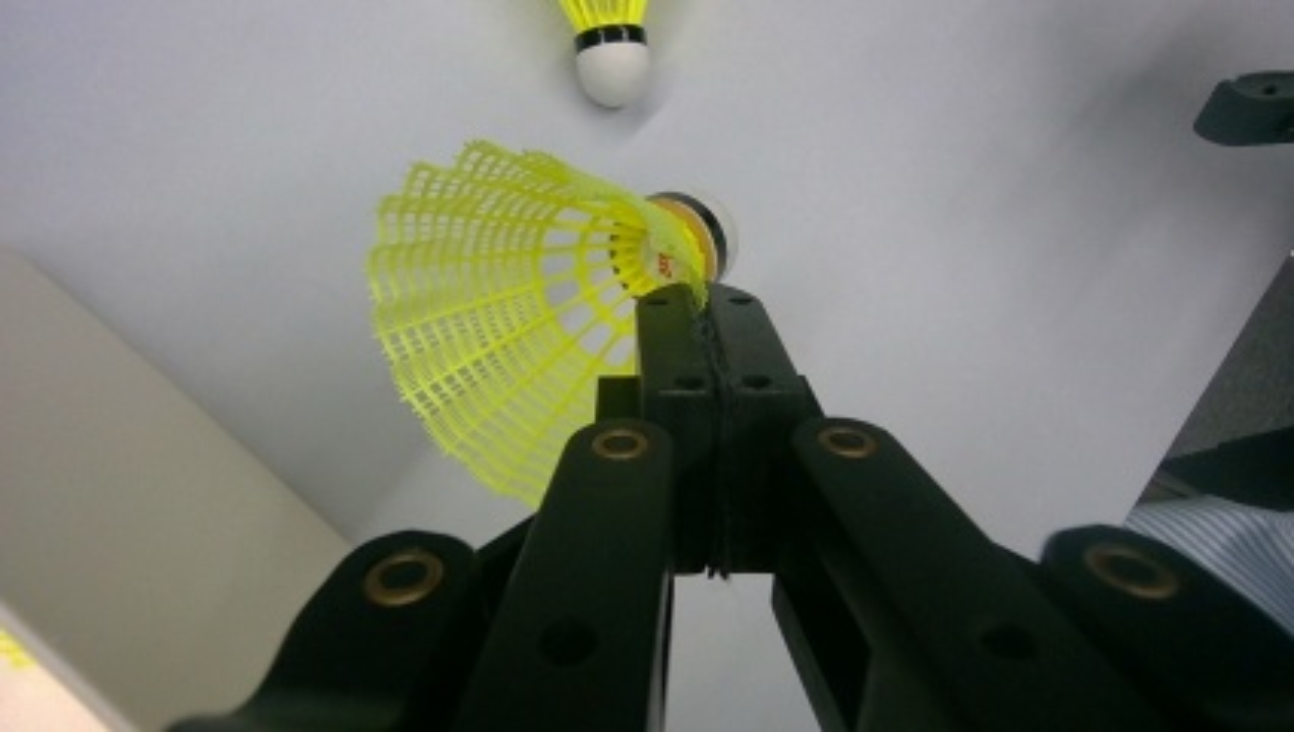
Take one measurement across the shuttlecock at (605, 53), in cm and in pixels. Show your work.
True size ≈ 2.5 cm
Edge pixels: (578, 53), (648, 53)
Apparent size = 648 - 578 = 70 px
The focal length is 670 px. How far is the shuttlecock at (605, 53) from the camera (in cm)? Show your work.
Distance = focal length × true size / apparent size = 670 × 2.5 / 70 = 23.9 cm
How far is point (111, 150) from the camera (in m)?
0.23
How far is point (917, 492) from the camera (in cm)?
7.0
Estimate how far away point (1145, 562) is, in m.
0.06
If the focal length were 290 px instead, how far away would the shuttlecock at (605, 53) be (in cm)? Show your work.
Distance = focal length × true size / apparent size = 290 × 2.5 / 70 = 10.4 cm
